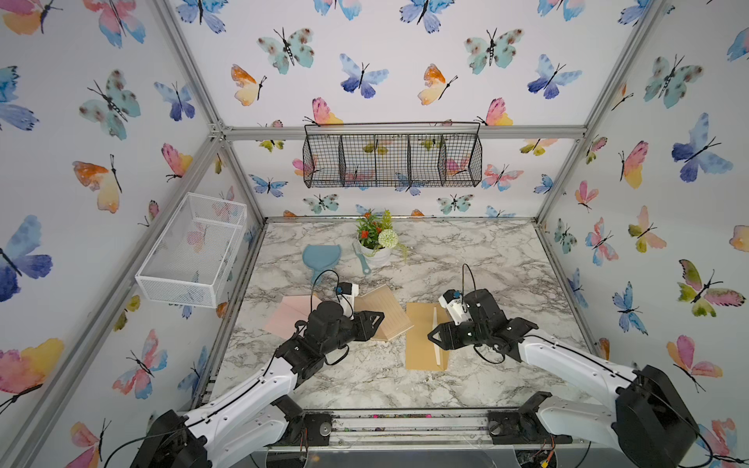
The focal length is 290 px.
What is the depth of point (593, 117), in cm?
90.9
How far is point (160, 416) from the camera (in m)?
0.426
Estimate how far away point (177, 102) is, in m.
0.800
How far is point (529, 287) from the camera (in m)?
1.028
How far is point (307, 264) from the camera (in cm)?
108.7
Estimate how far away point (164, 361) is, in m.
0.750
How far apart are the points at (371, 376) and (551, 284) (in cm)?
70.0
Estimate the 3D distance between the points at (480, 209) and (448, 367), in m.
0.674
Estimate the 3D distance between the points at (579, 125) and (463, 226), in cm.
51.1
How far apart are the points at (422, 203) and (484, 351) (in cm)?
62.2
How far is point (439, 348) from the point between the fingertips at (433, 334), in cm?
8.6
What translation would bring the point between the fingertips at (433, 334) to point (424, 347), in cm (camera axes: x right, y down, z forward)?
-1.8, 5.7, 6.3
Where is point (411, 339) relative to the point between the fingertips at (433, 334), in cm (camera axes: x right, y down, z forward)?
-5.7, 3.9, 8.0
